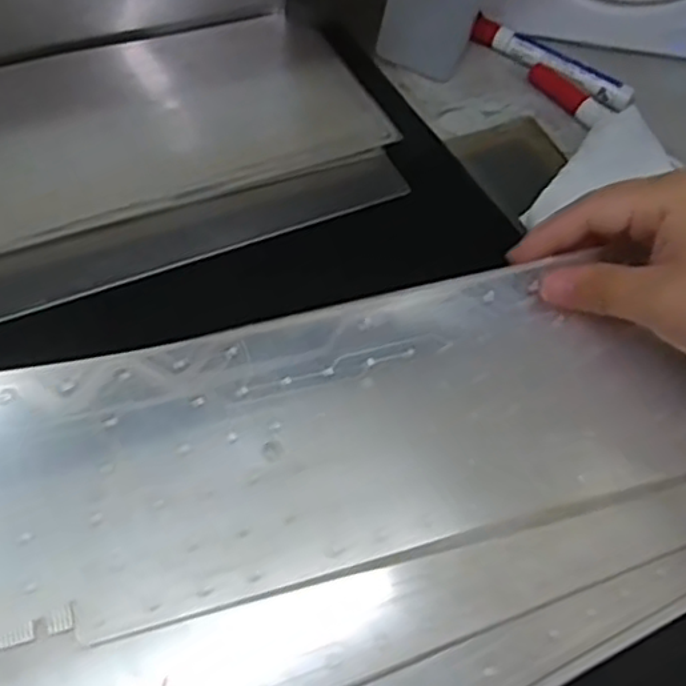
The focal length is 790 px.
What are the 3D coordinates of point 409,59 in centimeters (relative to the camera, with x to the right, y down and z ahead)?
(4.3, -18.5, 51.6)

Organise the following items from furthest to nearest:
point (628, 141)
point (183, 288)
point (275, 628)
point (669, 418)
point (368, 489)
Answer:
point (628, 141) > point (183, 288) > point (669, 418) > point (368, 489) > point (275, 628)

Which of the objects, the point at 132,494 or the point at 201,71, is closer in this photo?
the point at 132,494

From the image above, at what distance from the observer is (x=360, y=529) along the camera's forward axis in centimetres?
30.4

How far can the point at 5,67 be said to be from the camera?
444 millimetres

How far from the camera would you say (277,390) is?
0.33 metres

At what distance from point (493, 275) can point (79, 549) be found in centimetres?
21.7

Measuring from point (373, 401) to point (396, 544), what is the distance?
0.204 ft

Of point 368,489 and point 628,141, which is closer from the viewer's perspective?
point 368,489

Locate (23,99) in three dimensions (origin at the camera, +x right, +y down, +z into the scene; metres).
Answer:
(-0.176, -0.134, 0.429)

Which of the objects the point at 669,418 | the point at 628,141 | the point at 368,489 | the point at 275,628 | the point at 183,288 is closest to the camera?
the point at 275,628

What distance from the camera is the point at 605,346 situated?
1.205 feet

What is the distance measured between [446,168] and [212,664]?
1.018ft

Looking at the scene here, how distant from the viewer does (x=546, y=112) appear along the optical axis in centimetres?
52.3

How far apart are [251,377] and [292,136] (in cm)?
18.2

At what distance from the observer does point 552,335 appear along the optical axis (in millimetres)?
364

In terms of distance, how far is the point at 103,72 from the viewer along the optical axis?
17.76 inches

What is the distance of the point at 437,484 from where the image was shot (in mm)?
316

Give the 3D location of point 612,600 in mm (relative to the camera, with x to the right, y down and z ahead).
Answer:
(105, 100, 316)

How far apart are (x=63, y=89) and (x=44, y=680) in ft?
1.02

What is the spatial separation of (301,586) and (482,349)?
0.13m

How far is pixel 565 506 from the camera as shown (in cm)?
32.0

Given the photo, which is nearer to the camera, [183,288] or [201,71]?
[183,288]
